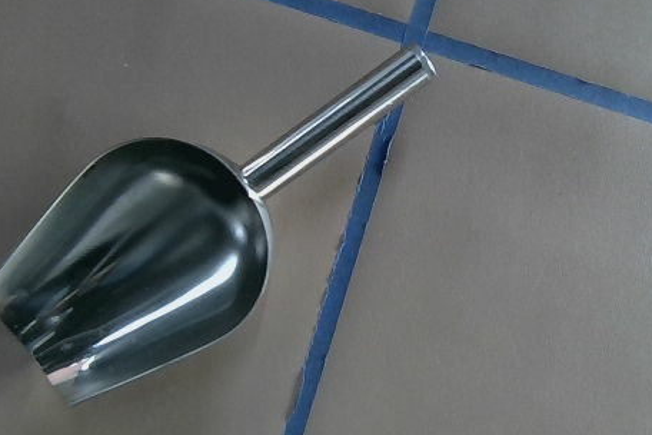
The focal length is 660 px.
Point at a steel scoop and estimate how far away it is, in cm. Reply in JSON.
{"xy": [146, 268], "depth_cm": 30.9}
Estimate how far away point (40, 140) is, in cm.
32.9
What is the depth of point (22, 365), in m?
0.335
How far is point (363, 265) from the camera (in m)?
0.340
